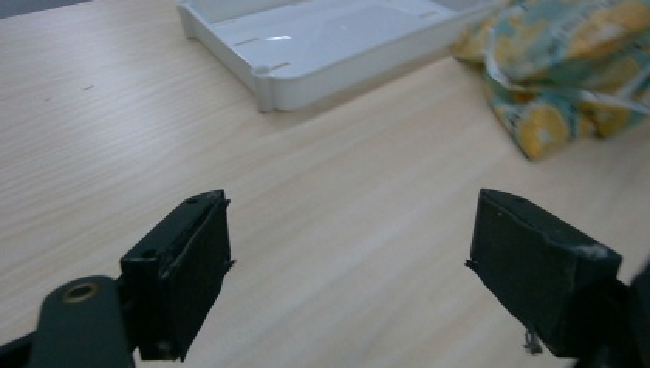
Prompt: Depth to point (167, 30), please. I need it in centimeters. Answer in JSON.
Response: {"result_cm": 38.2}

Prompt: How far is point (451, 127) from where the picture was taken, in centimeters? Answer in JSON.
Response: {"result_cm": 28.6}

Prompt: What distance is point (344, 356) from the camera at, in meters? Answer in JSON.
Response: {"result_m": 0.172}

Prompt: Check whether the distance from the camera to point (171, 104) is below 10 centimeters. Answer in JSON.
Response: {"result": false}

